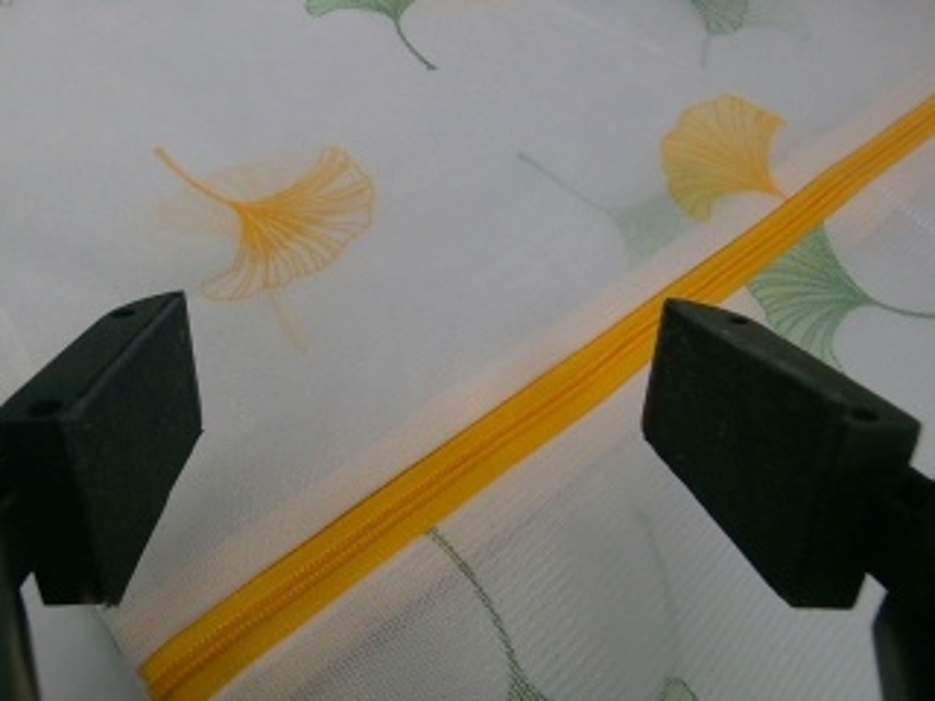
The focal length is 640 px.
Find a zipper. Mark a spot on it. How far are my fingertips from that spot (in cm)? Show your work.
Where the fingertips would meet: pixel (436, 362), depth ~ 11.2 cm
Zipper: pixel (521, 439), depth ~ 13.4 cm
Forward = object depth - fingertip depth = 13.4 - 11.2 = 2.2 cm
Right of the fingertips ~ 2.0 cm
Down from the fingertips ~ 1.7 cm
Straight-line distance = sqrt(forward**2 + right**2 + down**2) = sqrt(2.2**2 + 2.0**2 + 1.7**2) = 3.4 cm
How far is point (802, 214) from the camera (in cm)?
17.0
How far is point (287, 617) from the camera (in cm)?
11.4
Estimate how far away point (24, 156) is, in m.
0.166
